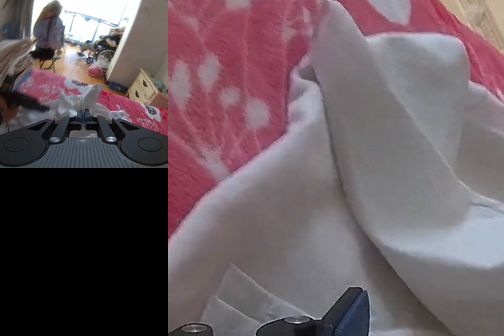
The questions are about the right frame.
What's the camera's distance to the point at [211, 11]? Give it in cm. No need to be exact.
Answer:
19 cm.
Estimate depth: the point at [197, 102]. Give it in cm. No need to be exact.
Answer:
17 cm.
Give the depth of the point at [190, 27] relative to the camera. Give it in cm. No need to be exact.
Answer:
18 cm.
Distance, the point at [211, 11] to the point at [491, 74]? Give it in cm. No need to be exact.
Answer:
38 cm.
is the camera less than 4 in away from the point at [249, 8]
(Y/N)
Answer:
N.
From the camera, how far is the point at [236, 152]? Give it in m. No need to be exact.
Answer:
0.18 m.
